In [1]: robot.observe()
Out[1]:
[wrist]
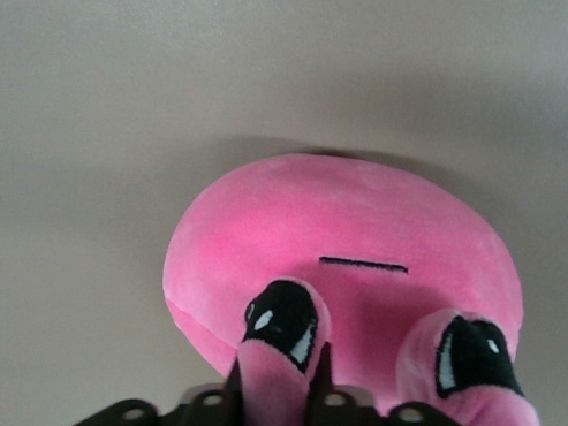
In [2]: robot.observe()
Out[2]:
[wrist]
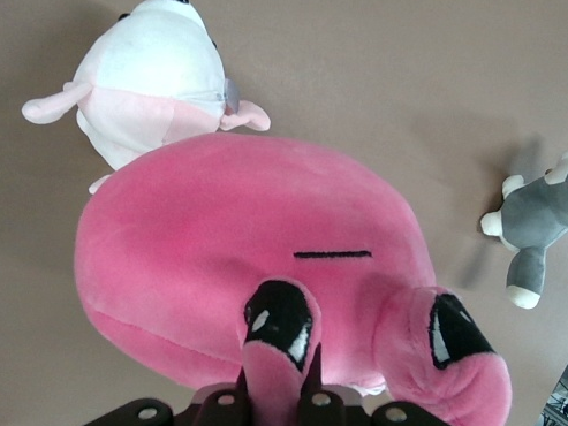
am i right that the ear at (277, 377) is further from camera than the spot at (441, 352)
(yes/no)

No

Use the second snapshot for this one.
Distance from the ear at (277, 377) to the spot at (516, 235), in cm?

67.6 centimeters

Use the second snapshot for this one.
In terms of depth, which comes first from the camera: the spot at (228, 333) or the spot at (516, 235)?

The spot at (228, 333)

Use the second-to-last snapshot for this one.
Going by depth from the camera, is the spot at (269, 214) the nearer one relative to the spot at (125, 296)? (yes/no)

Yes

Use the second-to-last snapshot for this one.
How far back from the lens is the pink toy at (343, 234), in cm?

18.4 centimeters

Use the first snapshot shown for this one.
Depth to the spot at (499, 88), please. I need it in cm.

26.5 centimeters

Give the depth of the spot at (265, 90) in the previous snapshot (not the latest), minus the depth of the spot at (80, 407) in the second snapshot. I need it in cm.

-24.1 centimeters

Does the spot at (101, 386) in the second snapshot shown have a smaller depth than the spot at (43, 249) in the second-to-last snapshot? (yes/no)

No

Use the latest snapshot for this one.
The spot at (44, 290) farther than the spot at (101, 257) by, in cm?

28.1 centimeters

